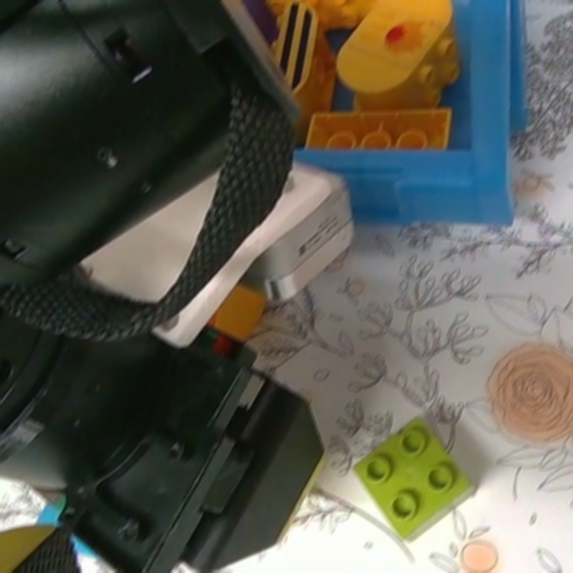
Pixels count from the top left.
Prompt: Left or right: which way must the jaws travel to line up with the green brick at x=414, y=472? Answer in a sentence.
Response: In the photo, the green brick at x=414, y=472 is found to the right of the gripper.

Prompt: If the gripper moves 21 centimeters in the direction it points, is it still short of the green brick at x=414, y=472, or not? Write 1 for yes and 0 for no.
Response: 0

